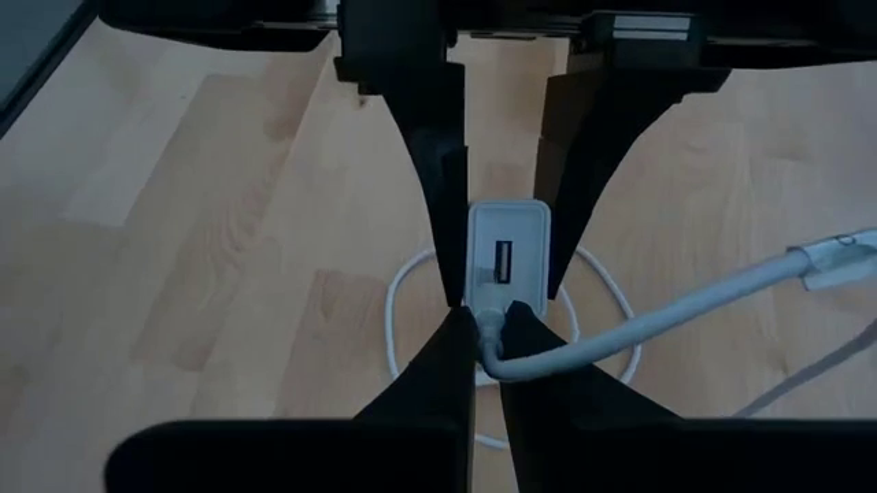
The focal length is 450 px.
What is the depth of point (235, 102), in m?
0.31
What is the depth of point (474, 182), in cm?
28.0
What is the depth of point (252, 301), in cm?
24.3
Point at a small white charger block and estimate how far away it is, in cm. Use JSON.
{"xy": [510, 223], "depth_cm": 12.9}
